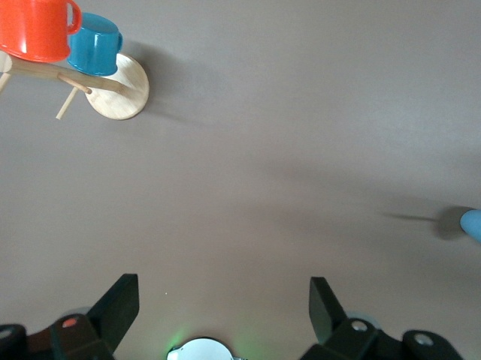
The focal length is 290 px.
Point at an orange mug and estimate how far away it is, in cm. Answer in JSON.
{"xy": [35, 29], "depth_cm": 30.8}
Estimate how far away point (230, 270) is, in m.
0.69
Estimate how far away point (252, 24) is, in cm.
56.5
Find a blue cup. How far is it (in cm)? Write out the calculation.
Location: (95, 45)
Endpoints: (88, 74), (101, 16)
Apparent size = sqrt((101 - 88)^2 + (74 - 16)^2) = 59 px
Real size: about 9.1 cm
Distance = focal length * real size / apparent size = 290 * 9.1 / 59 = 44.7 cm
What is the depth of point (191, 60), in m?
0.58
